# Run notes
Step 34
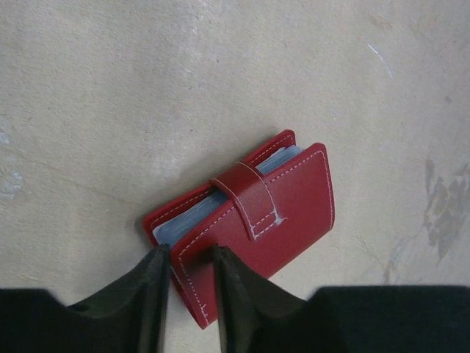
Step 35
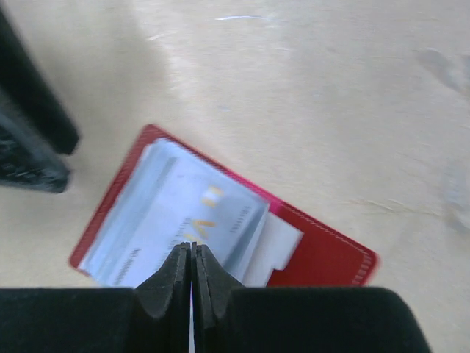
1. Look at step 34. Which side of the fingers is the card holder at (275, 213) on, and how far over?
right by 4.5 cm
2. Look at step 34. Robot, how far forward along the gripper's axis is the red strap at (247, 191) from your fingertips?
2.7 cm
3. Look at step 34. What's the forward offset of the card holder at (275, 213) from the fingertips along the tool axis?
2.8 cm
